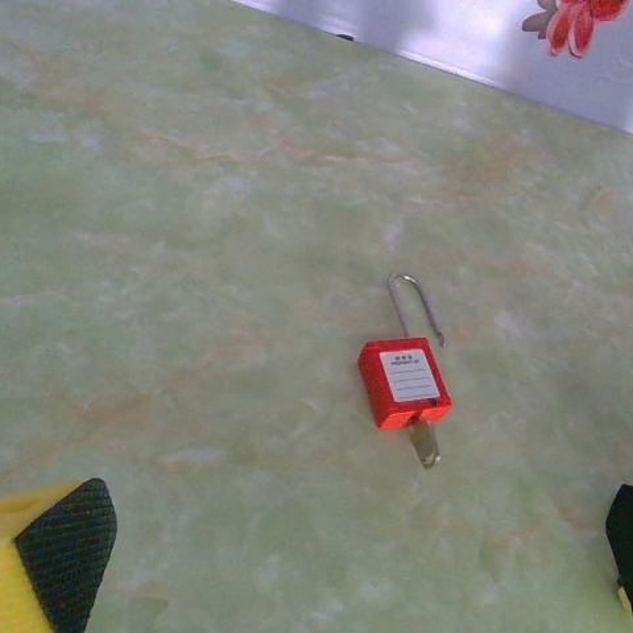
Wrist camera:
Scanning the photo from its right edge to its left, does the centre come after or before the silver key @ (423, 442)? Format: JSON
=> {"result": "after"}
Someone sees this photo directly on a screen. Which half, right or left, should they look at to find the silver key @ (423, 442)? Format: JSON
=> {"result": "right"}
